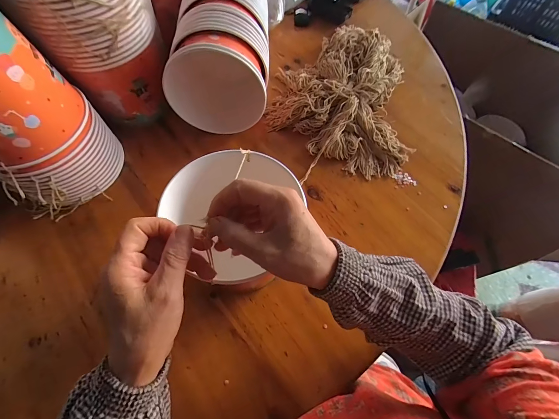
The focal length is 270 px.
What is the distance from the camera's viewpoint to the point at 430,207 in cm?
45.8

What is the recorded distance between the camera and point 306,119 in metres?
0.510

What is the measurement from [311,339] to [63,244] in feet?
1.303

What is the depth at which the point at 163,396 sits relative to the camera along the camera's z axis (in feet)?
0.741

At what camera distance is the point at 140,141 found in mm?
508

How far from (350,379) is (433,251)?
0.226 m

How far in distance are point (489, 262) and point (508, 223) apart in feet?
0.496

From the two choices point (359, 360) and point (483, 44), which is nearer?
point (359, 360)

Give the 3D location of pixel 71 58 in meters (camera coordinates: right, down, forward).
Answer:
(-0.286, -0.208, 0.376)

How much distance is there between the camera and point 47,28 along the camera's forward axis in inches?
13.40

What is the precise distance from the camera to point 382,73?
56.3 cm

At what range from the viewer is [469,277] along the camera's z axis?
67.3 cm

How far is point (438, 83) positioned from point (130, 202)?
0.661 metres

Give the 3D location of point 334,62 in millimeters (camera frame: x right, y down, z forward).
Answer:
(108, -289, 536)

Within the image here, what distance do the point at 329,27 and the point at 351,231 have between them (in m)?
0.519

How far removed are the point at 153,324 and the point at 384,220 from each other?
37.6cm

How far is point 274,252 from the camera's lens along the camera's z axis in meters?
0.210

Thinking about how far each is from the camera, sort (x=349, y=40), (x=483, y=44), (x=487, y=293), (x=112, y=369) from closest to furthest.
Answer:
(x=112, y=369) < (x=349, y=40) < (x=483, y=44) < (x=487, y=293)

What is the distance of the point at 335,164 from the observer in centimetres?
49.3

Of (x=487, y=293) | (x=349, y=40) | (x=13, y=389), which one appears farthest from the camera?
(x=487, y=293)

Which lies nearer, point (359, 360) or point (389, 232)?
point (359, 360)

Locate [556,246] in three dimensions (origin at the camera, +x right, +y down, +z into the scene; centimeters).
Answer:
(81.8, 11.0, 80.9)

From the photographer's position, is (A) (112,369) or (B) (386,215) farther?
(B) (386,215)
